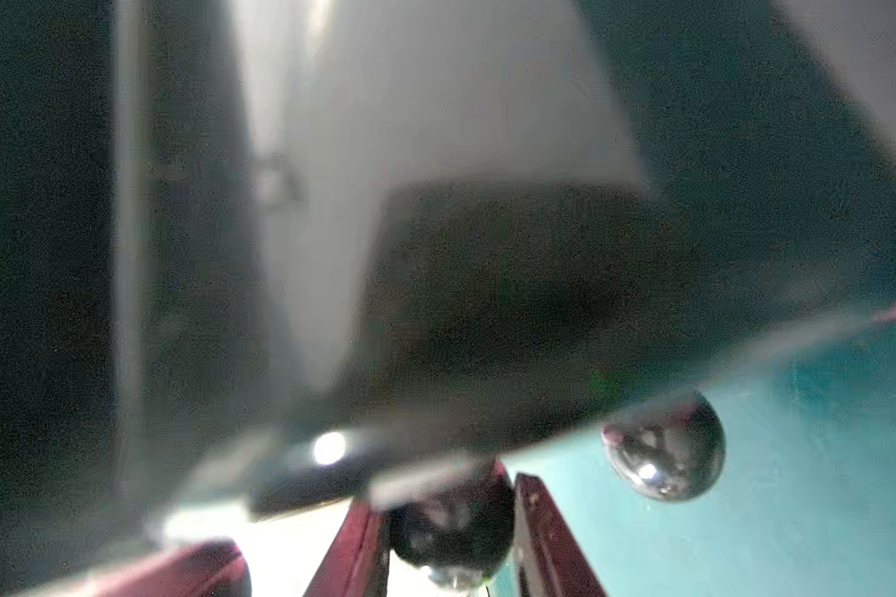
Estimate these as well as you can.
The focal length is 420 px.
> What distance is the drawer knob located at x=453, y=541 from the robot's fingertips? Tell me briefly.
From the fingertips, the distance to the drawer knob located at x=453, y=541 comes to 10 mm.
